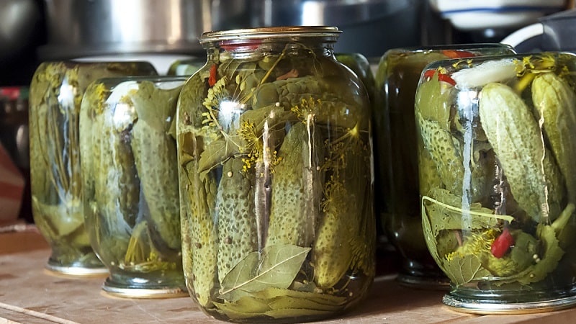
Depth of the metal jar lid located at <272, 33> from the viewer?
It's 830 mm away.
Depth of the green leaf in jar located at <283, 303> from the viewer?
It's 825 mm away.
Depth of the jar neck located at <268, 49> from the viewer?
It's 838 mm away.
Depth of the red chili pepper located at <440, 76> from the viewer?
It's 829 mm away.
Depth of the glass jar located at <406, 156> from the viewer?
It's 930 mm away.
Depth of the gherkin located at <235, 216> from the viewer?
It's 832 mm away.
